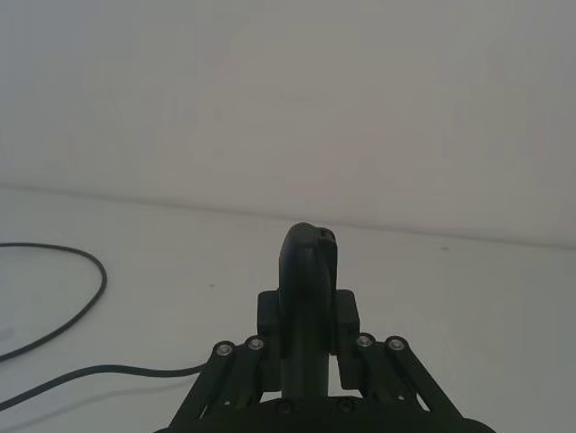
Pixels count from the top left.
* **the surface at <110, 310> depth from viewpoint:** 400 millimeters
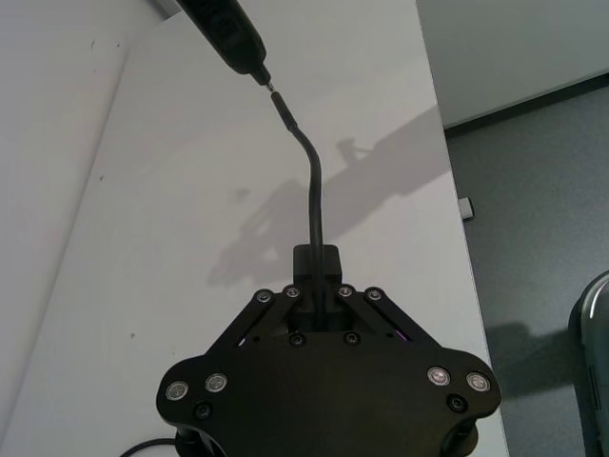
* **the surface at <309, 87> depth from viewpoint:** 413 millimeters
